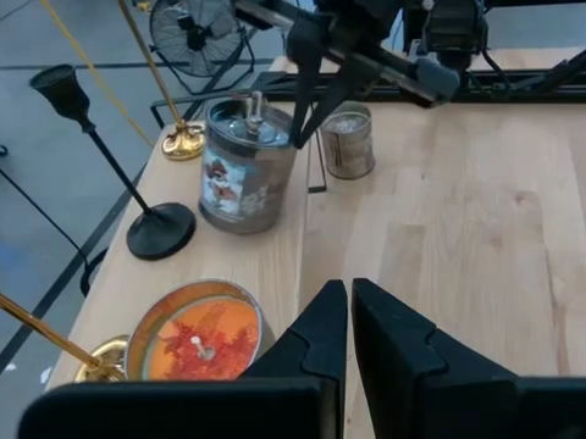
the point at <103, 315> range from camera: 0.339 m
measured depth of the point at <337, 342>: 0.069 m
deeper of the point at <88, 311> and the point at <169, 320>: the point at <88, 311>
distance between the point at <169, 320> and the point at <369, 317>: 0.177 m
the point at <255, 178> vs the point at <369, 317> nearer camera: the point at <369, 317>
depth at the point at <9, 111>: 2.951 m
